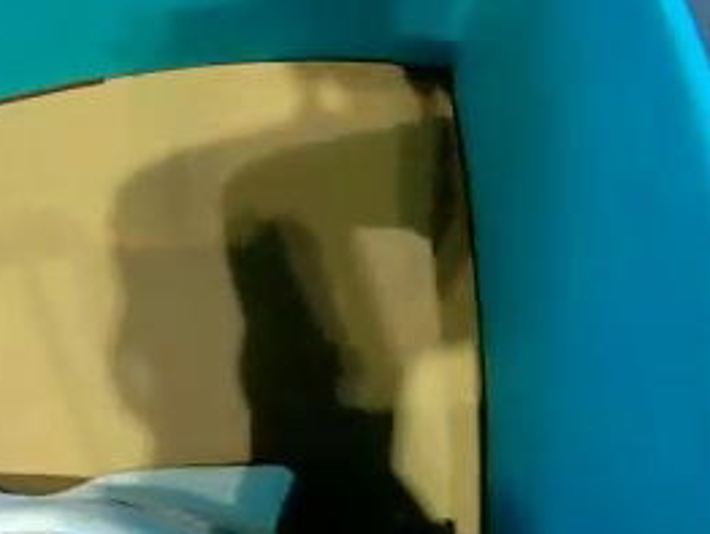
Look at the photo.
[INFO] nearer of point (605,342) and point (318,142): point (605,342)
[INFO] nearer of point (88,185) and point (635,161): point (635,161)
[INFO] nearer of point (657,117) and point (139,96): point (657,117)
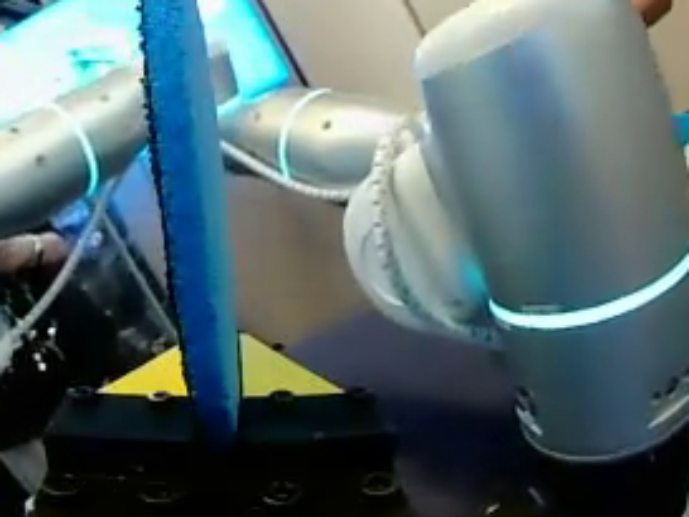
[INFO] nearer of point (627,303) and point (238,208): point (627,303)
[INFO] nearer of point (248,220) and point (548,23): point (548,23)
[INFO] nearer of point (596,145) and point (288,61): point (596,145)
